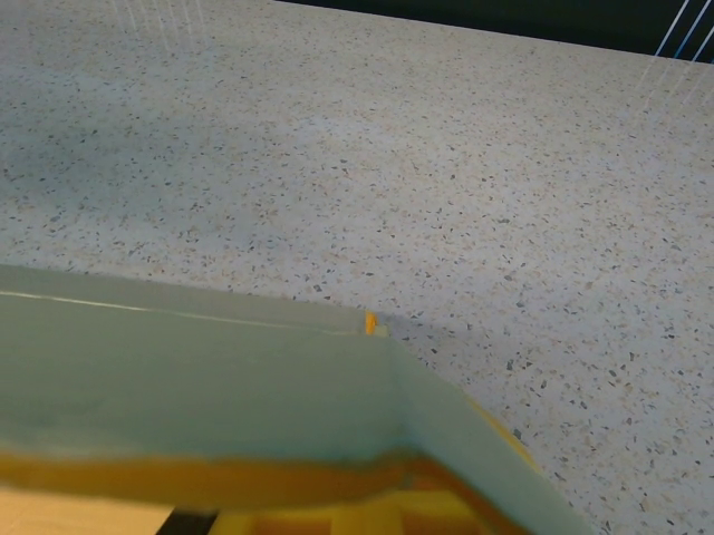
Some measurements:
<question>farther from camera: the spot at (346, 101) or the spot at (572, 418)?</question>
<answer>The spot at (346, 101) is the farther one.</answer>
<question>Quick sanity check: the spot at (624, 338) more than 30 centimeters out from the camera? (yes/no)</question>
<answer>no</answer>
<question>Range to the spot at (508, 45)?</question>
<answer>The spot at (508, 45) sits about 42.3 centimeters away.</answer>
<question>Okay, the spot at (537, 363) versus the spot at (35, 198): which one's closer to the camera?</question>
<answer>The spot at (537, 363) is closest.</answer>
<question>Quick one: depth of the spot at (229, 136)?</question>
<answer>Somewhere near 29.9 centimeters.</answer>
